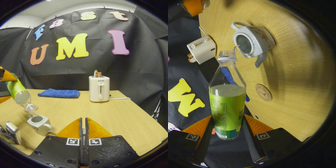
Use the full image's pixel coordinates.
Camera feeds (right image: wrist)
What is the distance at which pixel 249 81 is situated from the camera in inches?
13.74

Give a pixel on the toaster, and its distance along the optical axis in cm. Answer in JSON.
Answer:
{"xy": [202, 49], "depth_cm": 29.1}

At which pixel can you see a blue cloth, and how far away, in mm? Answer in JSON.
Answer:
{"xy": [226, 74], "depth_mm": 96}

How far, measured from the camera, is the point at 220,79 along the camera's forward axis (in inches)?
3.64

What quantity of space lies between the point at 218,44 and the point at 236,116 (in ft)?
1.359

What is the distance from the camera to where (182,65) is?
1.285 feet

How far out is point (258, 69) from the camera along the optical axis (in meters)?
0.244

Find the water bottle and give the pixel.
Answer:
(227, 100)

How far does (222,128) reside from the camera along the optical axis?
97 millimetres

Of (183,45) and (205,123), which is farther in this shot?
(183,45)

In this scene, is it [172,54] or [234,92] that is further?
[172,54]

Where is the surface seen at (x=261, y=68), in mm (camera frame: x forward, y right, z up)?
(228, 32, 55)

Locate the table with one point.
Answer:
(299, 70)

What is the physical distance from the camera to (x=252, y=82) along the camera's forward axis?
33.0 centimetres

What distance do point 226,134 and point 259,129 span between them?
64 mm

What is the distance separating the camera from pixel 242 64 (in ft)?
0.968

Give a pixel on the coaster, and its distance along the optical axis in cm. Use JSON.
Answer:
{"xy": [263, 92], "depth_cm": 31.2}

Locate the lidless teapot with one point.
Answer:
(253, 42)

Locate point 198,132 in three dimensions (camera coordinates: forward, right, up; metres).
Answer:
(0.057, -0.060, -0.072)

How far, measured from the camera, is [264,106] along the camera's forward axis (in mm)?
387

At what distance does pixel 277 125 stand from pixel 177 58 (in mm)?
952

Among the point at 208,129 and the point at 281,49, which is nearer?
the point at 208,129

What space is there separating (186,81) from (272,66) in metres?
0.610
